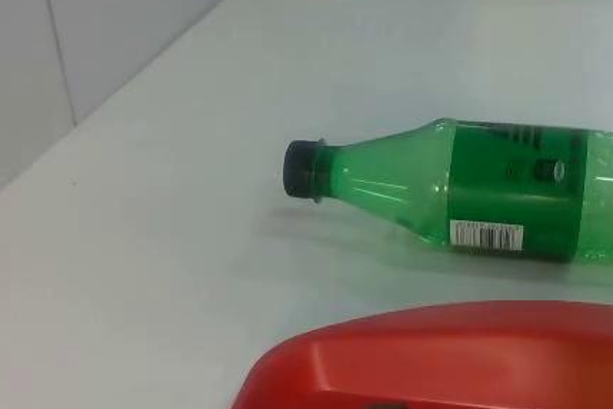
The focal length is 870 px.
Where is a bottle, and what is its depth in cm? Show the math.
Position in the image: (526, 190)
Endpoints: (544, 257), (553, 128)
Apparent size = √((553 - 544)² + (257 - 128)²) = 129 px
Actual size ≈ 5.9 cm
Depth = focal length × actual size / apparent size = 870 × 5.9 / 129 = 39.8 cm
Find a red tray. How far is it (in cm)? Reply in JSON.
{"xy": [549, 405], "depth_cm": 32.2}
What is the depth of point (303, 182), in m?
0.42
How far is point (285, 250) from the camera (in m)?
0.43
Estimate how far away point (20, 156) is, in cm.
49.7
